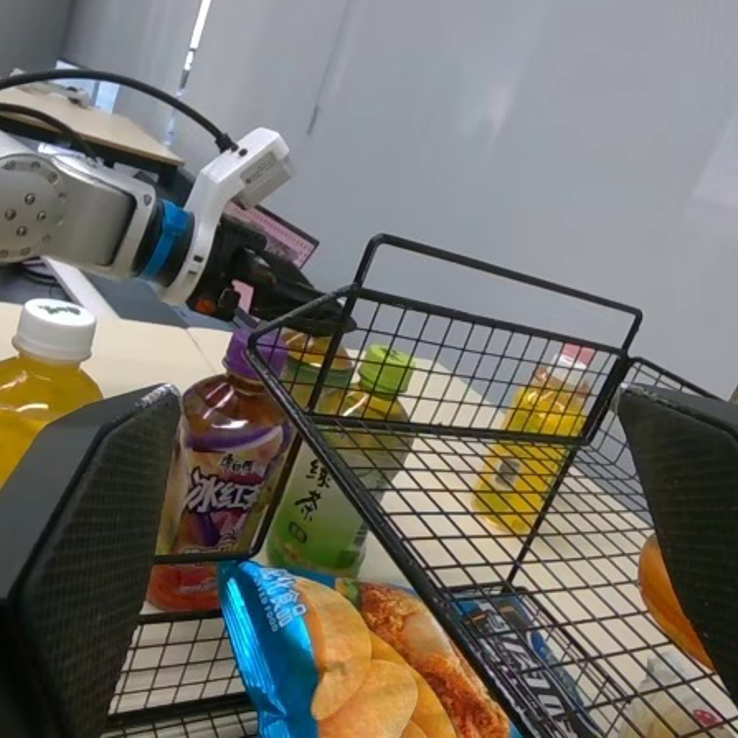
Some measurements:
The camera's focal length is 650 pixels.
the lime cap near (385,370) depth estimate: 0.363 m
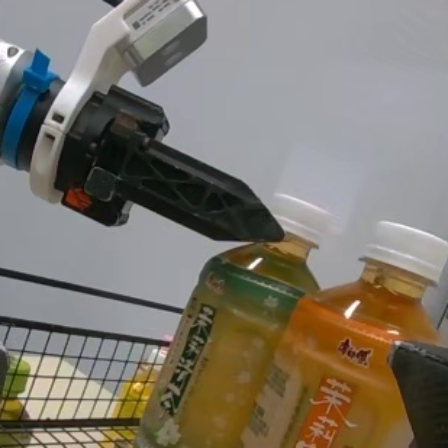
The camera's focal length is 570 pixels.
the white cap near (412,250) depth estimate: 0.216 m
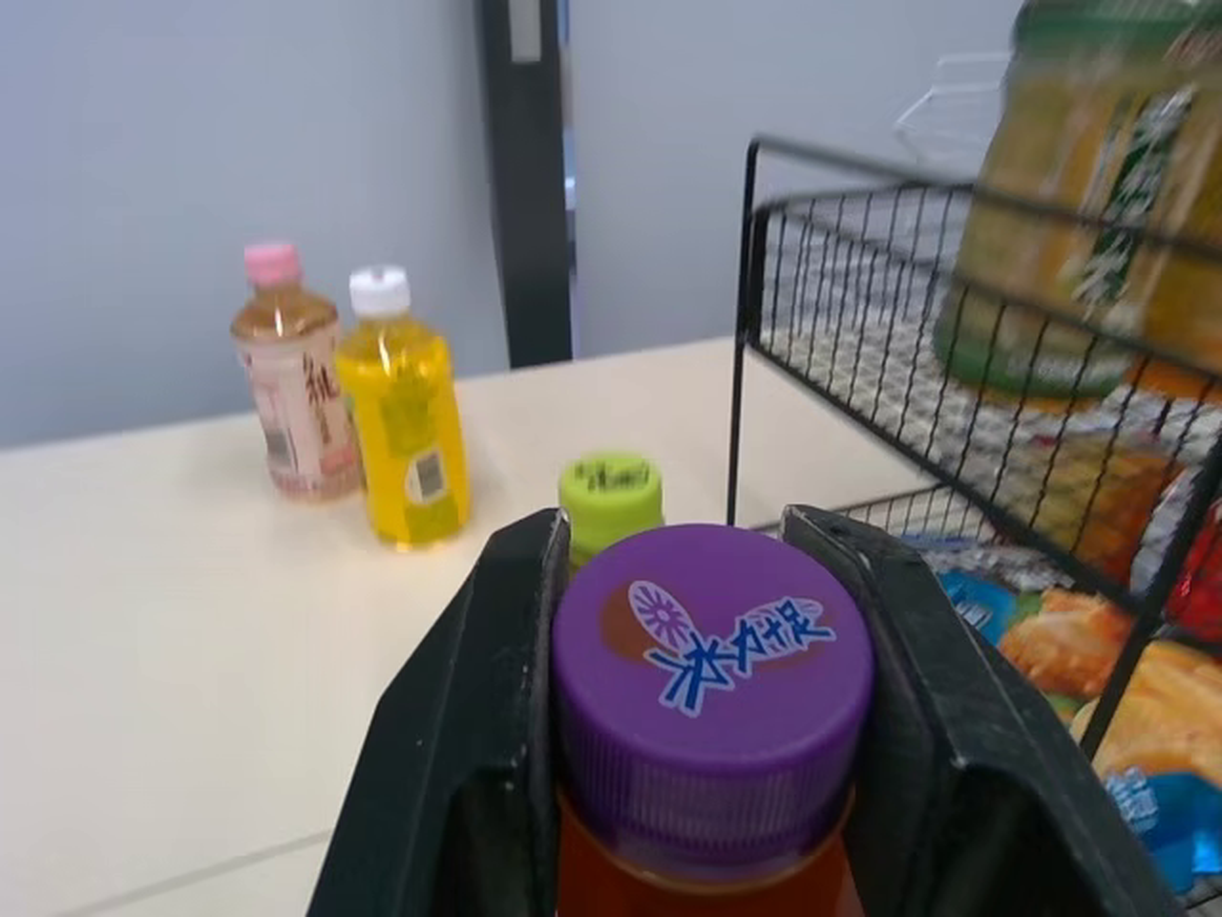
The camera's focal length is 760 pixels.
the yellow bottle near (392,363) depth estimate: 0.377 m
